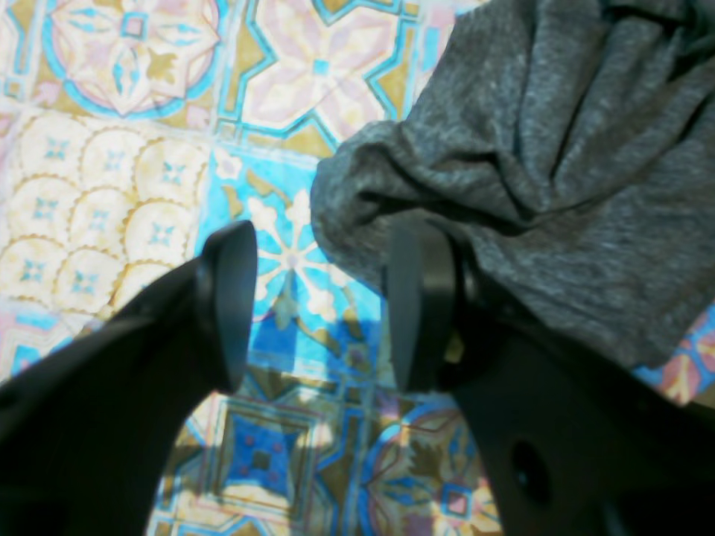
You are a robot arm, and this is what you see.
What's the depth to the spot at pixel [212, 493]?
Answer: About 18cm.
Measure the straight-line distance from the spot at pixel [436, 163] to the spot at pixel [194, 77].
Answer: My estimate is 12cm.
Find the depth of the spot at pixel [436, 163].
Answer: The spot at pixel [436, 163] sits about 16cm away.
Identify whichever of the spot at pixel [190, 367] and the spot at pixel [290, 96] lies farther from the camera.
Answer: The spot at pixel [290, 96], it's more distant.
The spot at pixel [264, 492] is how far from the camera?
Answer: I'd say 18cm.
